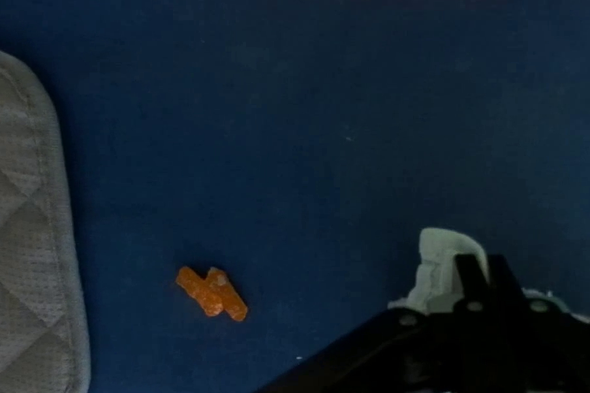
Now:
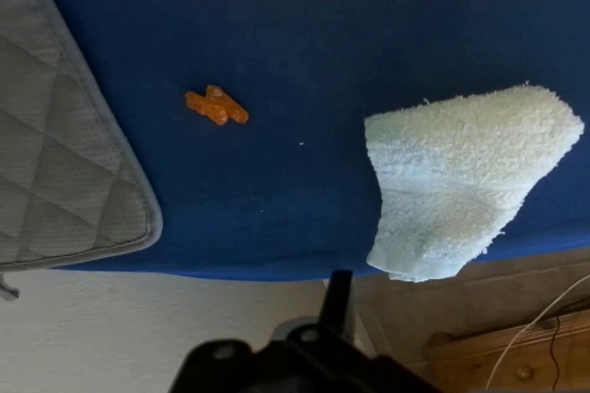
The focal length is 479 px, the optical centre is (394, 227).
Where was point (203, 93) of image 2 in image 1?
[202, 275]
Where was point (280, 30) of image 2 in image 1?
[321, 238]
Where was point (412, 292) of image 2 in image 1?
out of view
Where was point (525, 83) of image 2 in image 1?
hidden
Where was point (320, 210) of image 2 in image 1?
out of view
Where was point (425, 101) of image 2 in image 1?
hidden
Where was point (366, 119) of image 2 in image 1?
hidden
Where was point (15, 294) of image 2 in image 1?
out of view
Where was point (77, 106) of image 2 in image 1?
[36, 244]
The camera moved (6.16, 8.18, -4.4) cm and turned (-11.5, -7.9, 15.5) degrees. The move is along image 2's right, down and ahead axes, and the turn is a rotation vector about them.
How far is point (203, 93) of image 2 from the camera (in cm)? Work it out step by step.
Match in image 1: (202, 275)
Lens distortion: small
Without the rotation = (202, 275) rotated by (11.5, 7.9, -15.5) degrees = (282, 218)
Parallax in y = 218 − 93 = 125 px
Pixels from centre = 218 − 227 = -9 px
Depth = (focal length × move down − pixels from centre × move ahead) / parallax = (479 × 8.18 − (-9) × (-4.4)) / 125 = (3918.22 − 39.6) / 125 = 3878.62 / 125 = 31.0 cm
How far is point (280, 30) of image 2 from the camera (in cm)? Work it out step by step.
Match in image 1: (321, 238)
Lens distortion: small
Without the rotation = (321, 238) rotated by (11.5, 7.9, -15.5) degrees = (379, 153)
Parallax in y = 153 − 30 = 123 px
Pixels from centre = 153 − 227 = -74 px
Depth = (focal length × move down − pixels from centre × move ahead) / parallax = (479 × 8.18 − (-74) × (-4.4)) / 123 = (3918.22 − 325.6) / 123 = 3592.62 / 123 = 29.2 cm
